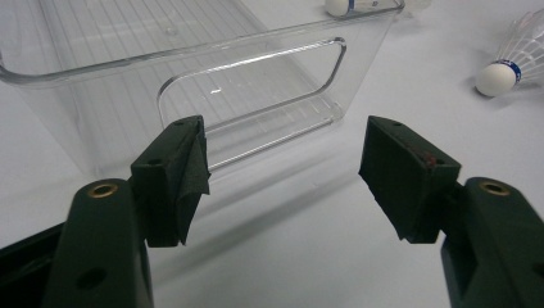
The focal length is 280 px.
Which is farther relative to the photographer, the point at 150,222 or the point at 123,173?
the point at 123,173

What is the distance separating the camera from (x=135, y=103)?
0.305 feet

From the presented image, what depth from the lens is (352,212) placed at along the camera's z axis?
0.505ft

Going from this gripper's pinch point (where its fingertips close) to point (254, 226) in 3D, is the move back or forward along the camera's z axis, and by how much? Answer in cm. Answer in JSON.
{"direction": "forward", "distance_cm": 3.3}

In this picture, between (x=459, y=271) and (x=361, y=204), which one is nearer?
(x=459, y=271)

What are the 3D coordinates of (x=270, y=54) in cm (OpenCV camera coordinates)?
(-0.1, -3.8, 10.6)

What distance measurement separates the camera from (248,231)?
13.9 cm

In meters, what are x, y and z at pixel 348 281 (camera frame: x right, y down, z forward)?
(0.036, 0.061, 0.132)

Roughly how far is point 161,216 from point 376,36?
127 mm

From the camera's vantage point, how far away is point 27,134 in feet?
0.49

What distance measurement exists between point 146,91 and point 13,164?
0.10 m

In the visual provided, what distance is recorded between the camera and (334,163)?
17.1 cm

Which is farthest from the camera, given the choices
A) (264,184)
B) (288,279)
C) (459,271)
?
(264,184)

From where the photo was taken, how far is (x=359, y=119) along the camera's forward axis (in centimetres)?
19.7

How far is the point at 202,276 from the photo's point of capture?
124 mm

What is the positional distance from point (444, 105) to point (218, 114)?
0.583ft

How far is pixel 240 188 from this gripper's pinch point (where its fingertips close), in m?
0.05

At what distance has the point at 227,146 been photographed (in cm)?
16.4

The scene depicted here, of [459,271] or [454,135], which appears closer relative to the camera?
[459,271]

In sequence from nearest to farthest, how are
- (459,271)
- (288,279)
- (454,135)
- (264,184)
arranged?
(459,271) → (288,279) → (264,184) → (454,135)

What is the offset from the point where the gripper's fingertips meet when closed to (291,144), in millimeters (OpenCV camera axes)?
(8, -2, 67)

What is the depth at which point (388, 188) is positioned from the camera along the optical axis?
0.308ft

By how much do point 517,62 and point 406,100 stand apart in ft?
0.32

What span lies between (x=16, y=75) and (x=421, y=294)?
0.575 ft

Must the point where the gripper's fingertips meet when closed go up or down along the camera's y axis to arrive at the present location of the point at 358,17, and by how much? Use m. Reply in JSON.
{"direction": "up", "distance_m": 0.054}

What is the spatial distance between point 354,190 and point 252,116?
0.259 ft

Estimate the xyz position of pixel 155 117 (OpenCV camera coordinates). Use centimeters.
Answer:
(-4.3, -1.4, 10.3)
